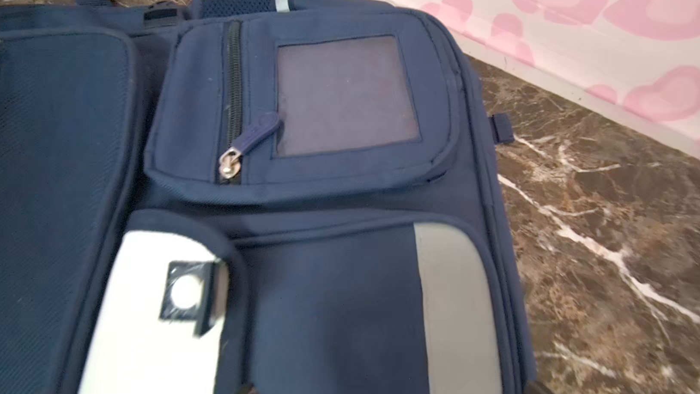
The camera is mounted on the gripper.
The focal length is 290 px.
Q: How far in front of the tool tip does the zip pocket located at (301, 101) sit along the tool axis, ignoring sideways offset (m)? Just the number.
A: 0.125
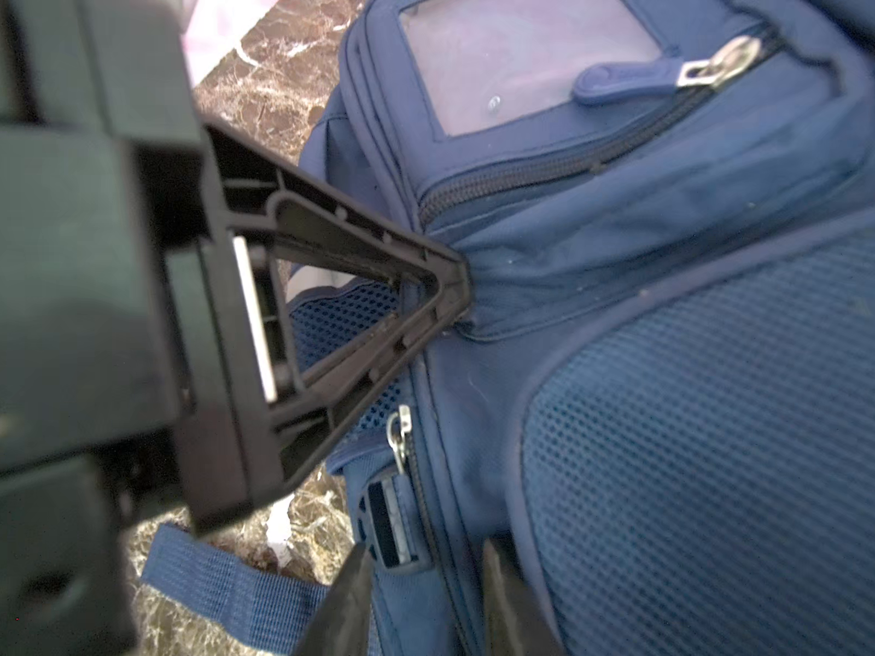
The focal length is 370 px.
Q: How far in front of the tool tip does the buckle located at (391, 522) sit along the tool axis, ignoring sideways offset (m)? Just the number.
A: 0.020
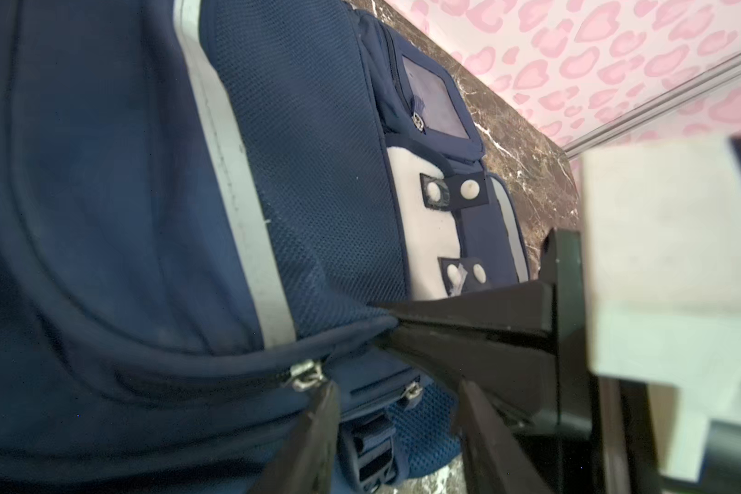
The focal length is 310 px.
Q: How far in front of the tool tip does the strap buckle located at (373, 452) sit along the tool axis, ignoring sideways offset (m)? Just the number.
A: 0.033
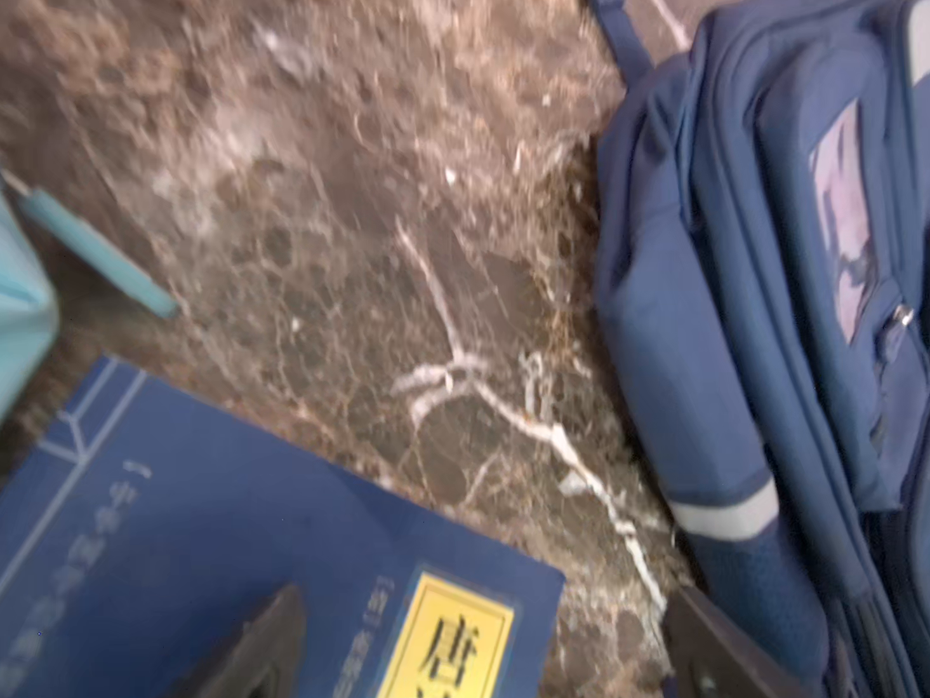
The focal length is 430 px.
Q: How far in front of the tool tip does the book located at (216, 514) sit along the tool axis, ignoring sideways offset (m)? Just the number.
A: 0.010
